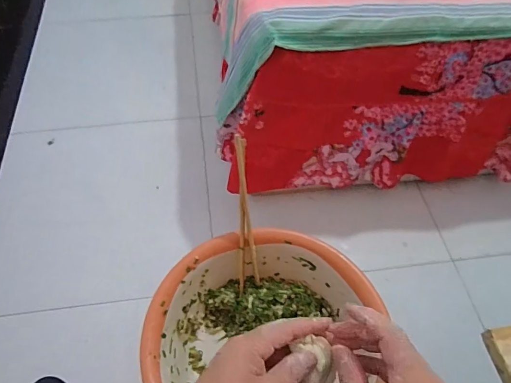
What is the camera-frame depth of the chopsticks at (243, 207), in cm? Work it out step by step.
Opposite edges: (236, 134), (242, 291)
Physical size across the view ~ 20.9 cm
Size in pixels = sqrt((242 - 236)**2 + (291 - 134)**2) = 157 px
Focal length ~ 380 px
Depth = focal length * physical size / size in pixels = 380 * 20.9 / 157 = 50.6 cm
